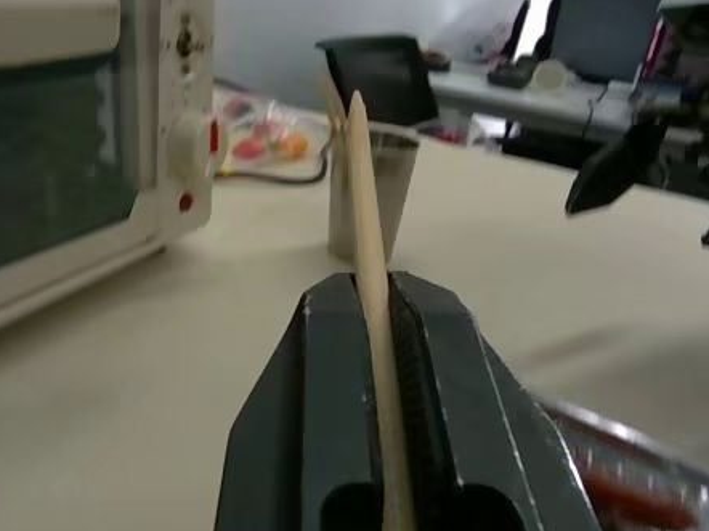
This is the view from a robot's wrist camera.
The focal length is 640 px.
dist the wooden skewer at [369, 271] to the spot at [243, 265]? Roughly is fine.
around 348 mm
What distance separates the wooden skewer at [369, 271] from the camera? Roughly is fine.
around 98 mm
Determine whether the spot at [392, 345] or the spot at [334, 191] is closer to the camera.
the spot at [392, 345]
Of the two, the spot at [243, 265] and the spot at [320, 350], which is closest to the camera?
the spot at [320, 350]
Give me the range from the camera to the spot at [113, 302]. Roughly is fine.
around 365 mm
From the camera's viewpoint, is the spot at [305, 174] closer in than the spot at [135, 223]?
no
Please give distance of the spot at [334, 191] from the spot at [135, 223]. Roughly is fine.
around 173 mm
